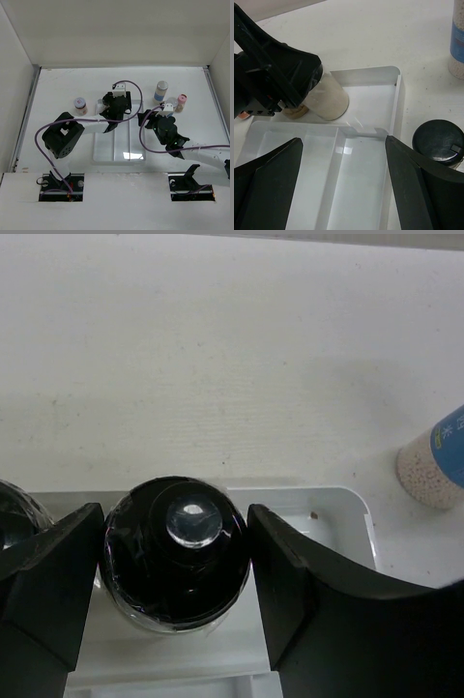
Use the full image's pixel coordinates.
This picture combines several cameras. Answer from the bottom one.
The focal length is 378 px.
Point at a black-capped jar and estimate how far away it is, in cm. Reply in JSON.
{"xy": [174, 558], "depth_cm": 11.3}
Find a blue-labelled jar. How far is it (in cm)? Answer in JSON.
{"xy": [455, 452], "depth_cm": 24.3}
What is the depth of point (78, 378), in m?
0.294
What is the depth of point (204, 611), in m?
0.123
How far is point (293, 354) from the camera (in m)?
0.331
